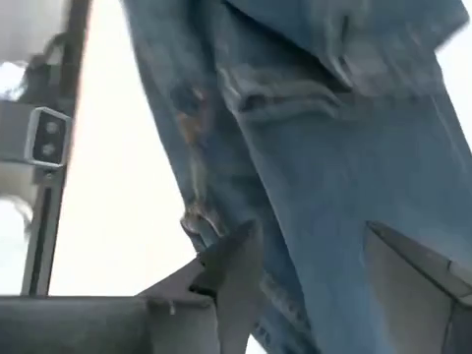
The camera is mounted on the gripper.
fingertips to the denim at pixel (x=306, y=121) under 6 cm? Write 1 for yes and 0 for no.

0

